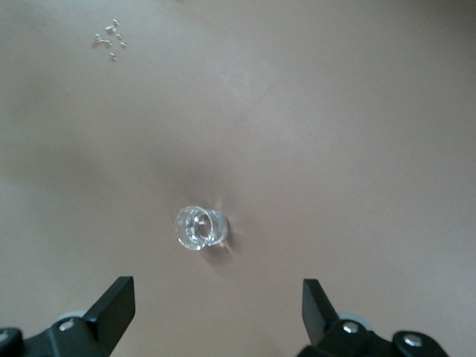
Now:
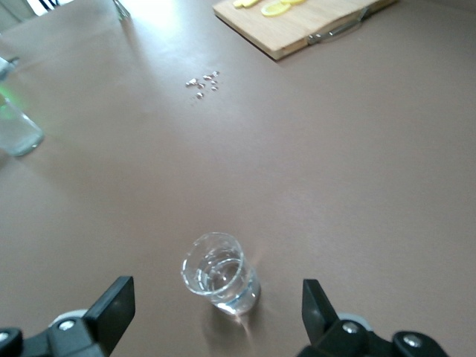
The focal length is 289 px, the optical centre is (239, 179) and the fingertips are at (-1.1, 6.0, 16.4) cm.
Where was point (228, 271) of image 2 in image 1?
[205, 218]
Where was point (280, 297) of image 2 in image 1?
[248, 222]
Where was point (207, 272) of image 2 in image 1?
[191, 226]
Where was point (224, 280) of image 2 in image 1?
[205, 225]
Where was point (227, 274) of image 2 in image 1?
[205, 220]
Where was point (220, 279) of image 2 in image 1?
[201, 224]
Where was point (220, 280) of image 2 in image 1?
[202, 225]
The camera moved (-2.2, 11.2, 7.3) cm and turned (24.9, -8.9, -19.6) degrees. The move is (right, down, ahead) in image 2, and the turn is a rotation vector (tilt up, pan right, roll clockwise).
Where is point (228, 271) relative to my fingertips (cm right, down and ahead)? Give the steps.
Match in image 1: (205, 218)
Lens distortion: small
Corrected for the turn = (205, 218) rotated by (-24.9, 8.9, 19.6) degrees = (211, 351)
Disparity in y = 351 - 271 = 80 px
Pixels from centre = 351 - 179 = 172 px
Depth = (focal length * move down - pixels from centre * move ahead) / disparity = (289 * 11.2 - 172 * 7.3) / 80 = (3236.8 - 1255.6) / 80 = 1981.2 / 80 = 24.8 cm
Right of the camera = (x - centre x) * depth / focal length = (228 - 239) * 24.8 / 289 = -0.9 cm
Down from the camera = (y - centre y) * depth / focal length = (271 - 179) * 24.8 / 289 = 7.9 cm
From the fingertips = (right, down, depth) - fingertips = (-0.9, 7.9, 24.8) - (-1.1, 6.0, 16.4) = (0.2, 1.9, 8.4) cm
Between the fingers? no
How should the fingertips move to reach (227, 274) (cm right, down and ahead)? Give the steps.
Match in image 1: (205, 220)
Lens distortion: small
Corrected for the turn = (205, 220) rotated by (-24.9, 8.9, 19.6) degrees = (211, 353)
Disparity in y = 353 - 274 = 79 px
Pixels from centre = 353 - 179 = 174 px
Depth = (focal length * move down - pixels from centre * move ahead) / disparity = (289 * 11.2 - 174 * 7.3) / 79 = (3236.8 - 1270.2) / 79 = 1966.6 / 79 = 24.9 cm
Right of the camera = (x - centre x) * depth / focal length = (227 - 239) * 24.9 / 289 = -1.0 cm
Down from the camera = (y - centre y) * depth / focal length = (274 - 179) * 24.9 / 289 = 8.2 cm
From the fingertips = (right, down, depth) - fingertips = (-1.0, 8.2, 24.9) - (-1.1, 6.0, 16.4) = (0.1, 2.2, 8.5) cm
Between the fingers? no
